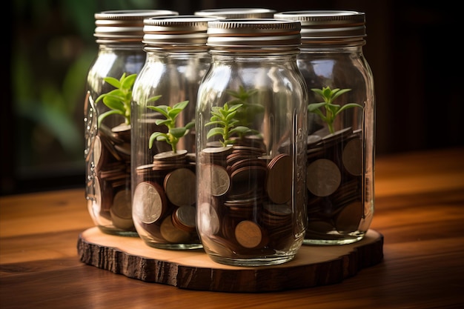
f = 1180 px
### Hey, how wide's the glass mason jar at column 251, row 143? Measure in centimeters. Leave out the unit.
8.0

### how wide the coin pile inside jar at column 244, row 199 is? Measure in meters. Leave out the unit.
0.069

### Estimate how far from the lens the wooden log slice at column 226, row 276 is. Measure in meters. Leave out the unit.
0.882

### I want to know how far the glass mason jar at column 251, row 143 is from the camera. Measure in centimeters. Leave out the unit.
88.3

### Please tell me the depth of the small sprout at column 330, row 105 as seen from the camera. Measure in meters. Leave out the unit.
0.963

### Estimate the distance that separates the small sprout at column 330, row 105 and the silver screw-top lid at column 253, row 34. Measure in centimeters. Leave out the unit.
12.6

